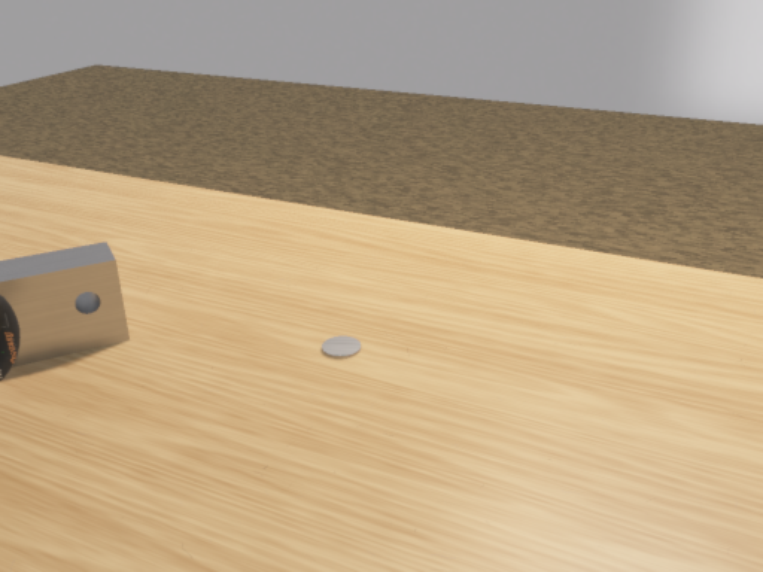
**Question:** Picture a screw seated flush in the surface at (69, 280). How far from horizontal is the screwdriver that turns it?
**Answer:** ~0°.

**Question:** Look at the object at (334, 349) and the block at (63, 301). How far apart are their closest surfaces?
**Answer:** ~12.5 cm.

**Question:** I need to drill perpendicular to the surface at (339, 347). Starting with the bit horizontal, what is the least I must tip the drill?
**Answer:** ~89°.

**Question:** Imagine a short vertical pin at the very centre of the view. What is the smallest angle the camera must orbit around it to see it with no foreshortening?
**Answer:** ~26°.

